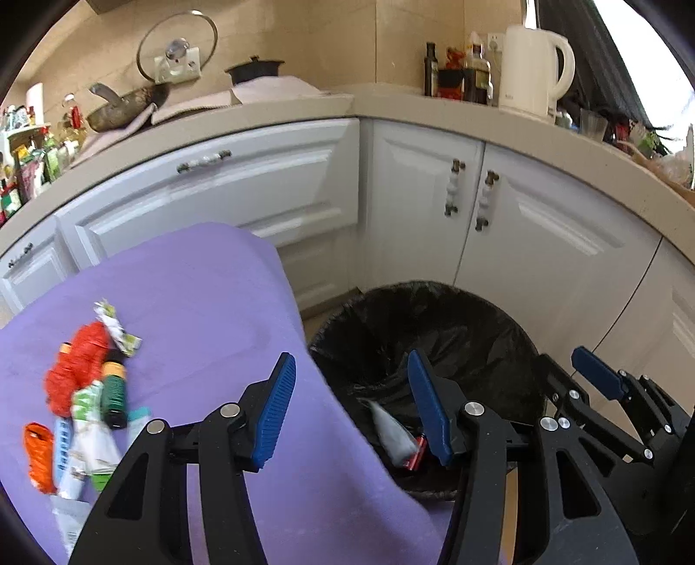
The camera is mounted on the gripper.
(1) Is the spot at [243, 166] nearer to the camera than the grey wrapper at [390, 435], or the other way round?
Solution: the grey wrapper at [390, 435]
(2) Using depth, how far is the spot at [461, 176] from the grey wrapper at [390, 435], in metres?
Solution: 0.452 meters
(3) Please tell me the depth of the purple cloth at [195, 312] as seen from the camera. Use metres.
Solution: 0.212 meters
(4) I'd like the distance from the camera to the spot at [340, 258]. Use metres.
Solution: 0.884 meters
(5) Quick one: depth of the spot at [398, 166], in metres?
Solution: 0.582 meters
